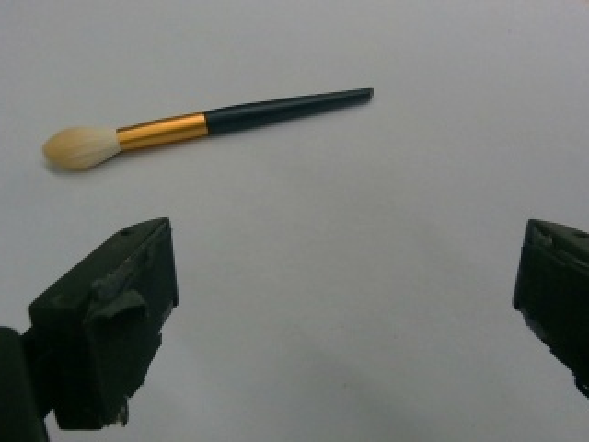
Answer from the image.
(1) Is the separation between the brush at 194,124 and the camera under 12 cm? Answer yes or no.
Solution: No
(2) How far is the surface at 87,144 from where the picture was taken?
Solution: Close to 20.3 cm.
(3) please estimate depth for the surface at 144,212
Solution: That's 19.5 cm.
